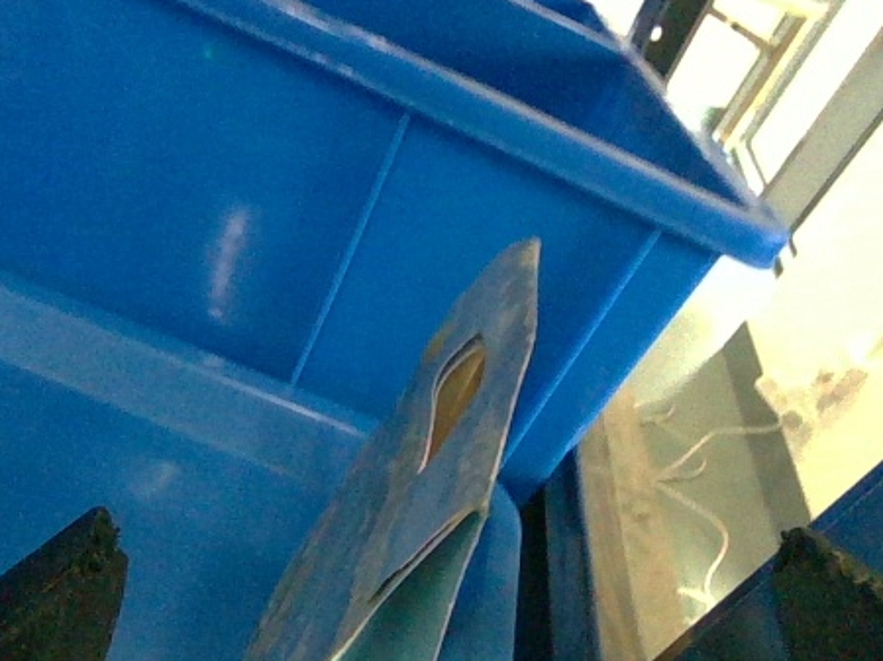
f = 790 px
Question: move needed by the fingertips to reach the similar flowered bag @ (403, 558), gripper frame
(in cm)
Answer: left 0.5, then down 2.2, then forward 1.8

